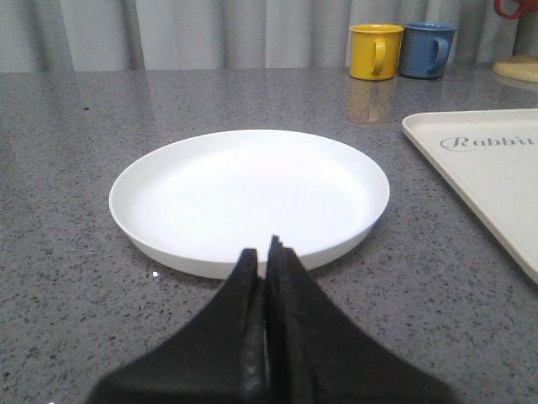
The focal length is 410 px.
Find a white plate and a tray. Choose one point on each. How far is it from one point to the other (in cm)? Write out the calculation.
White plate: at (204, 198), depth ≈ 30.0 cm
Tray: at (482, 151), depth ≈ 36.0 cm
Difference across the image ≈ 23.5 cm
Depth difference = 36.0 - 30.0 = 6.0 cm
Straight-line distance = sqrt(difference across the image^2 + depth difference^2) = sqrt(23.5^2 + 6.0^2) = 24.3 cm
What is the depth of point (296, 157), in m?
0.35
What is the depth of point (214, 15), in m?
0.65
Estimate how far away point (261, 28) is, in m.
0.67
